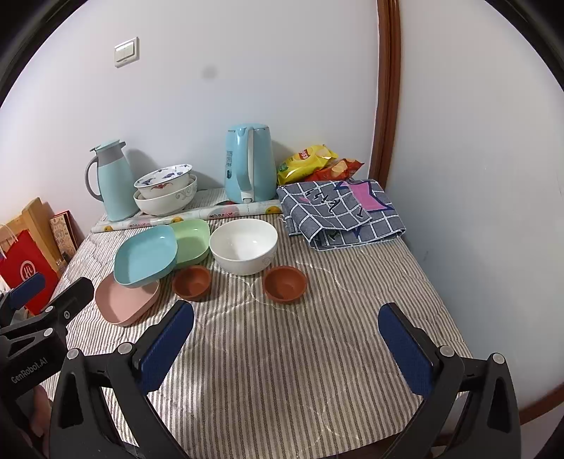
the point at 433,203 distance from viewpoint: 0.47 metres
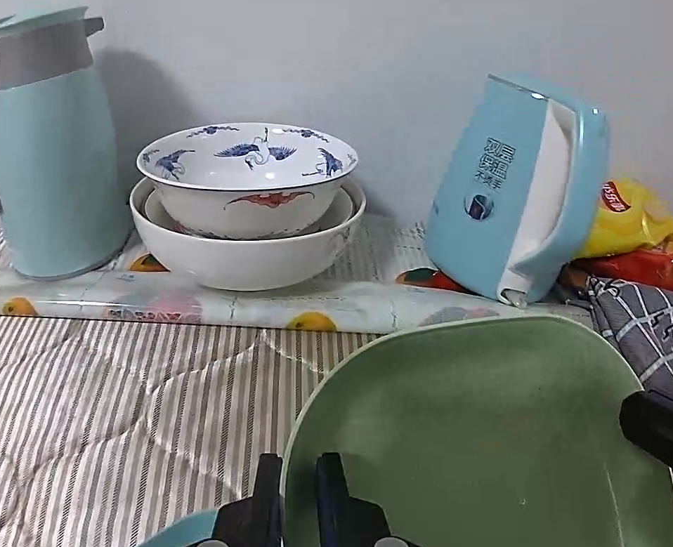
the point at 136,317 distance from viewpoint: 0.31 metres
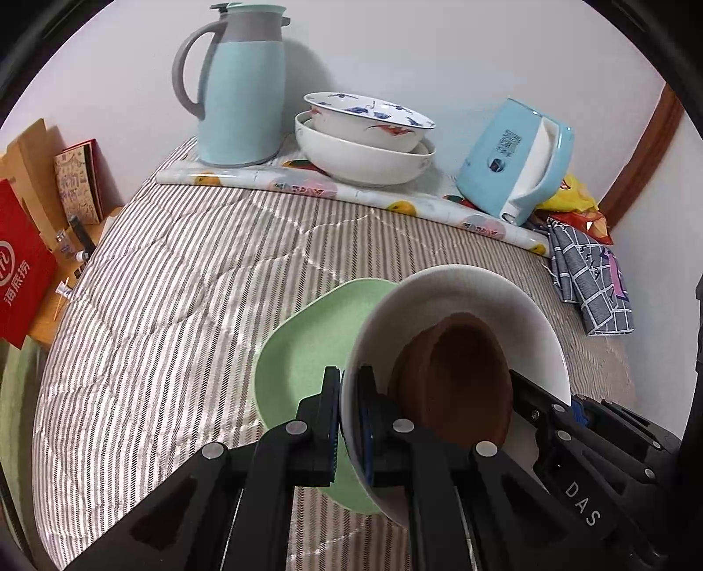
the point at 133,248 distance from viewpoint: 0.22 metres
